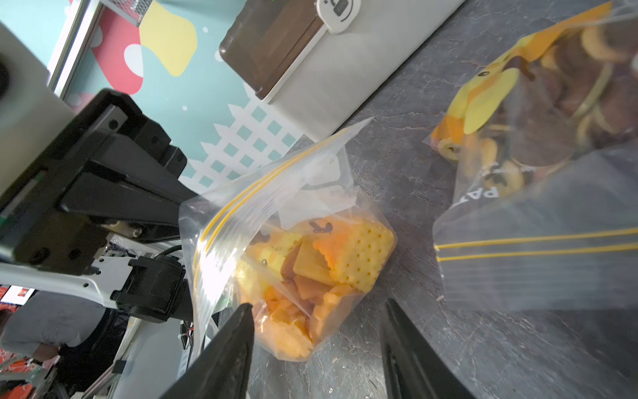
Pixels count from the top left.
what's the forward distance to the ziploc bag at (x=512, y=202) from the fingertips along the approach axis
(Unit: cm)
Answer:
3.5 centimetres
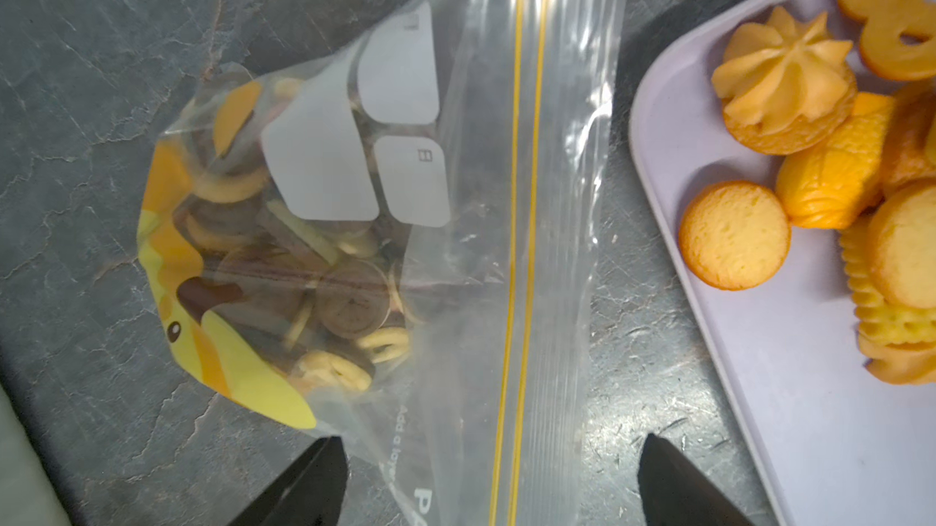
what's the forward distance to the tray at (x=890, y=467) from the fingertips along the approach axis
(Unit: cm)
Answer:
4.6 centimetres
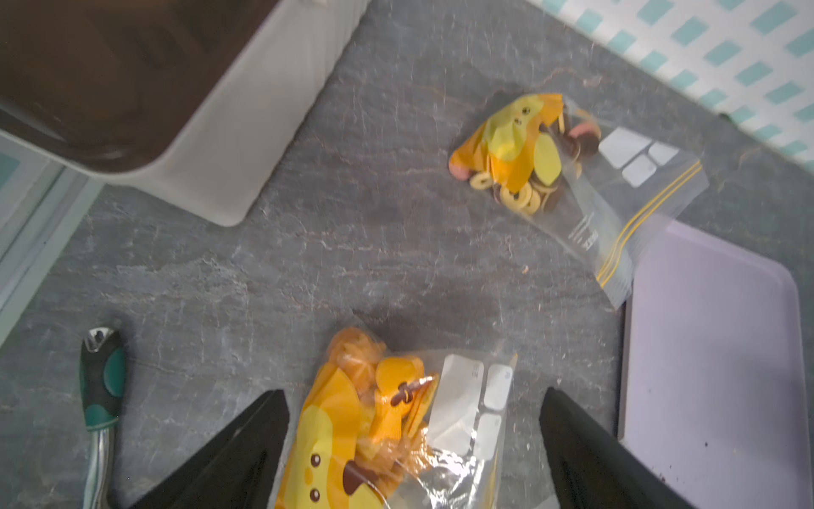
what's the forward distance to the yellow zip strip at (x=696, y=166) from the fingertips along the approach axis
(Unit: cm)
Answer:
20.9 centimetres
